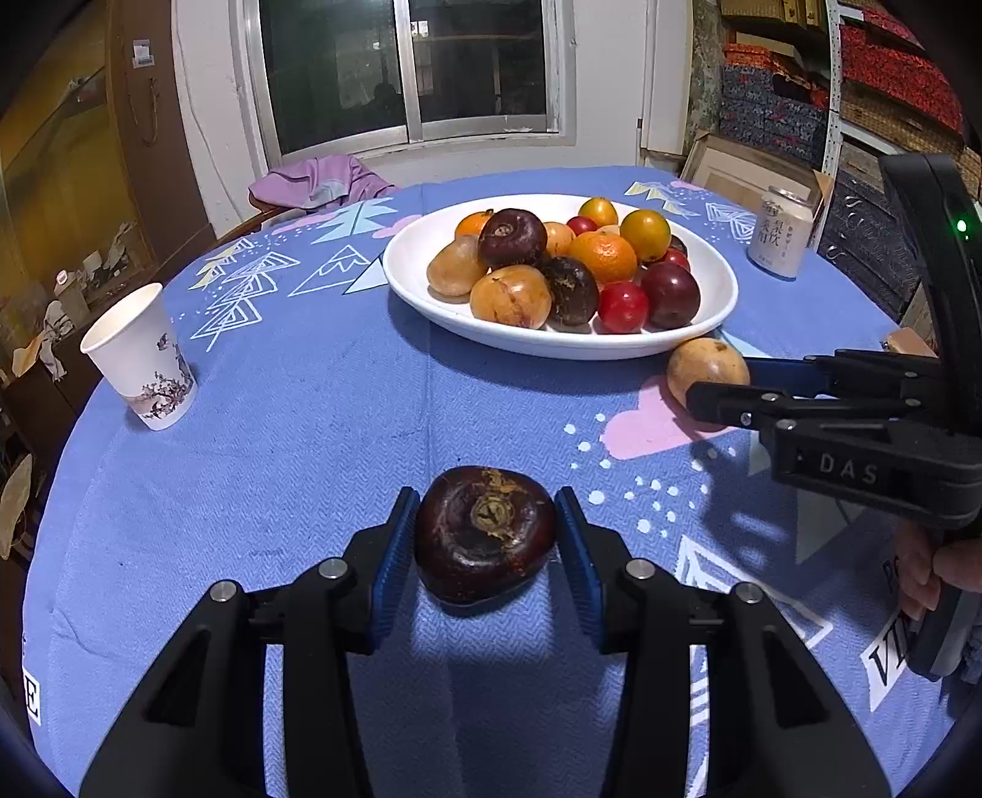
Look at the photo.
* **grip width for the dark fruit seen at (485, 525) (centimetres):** 4.1
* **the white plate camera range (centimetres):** 26.2
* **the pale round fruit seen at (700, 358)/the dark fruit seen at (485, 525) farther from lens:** pale round fruit
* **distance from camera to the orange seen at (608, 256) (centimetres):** 21.9
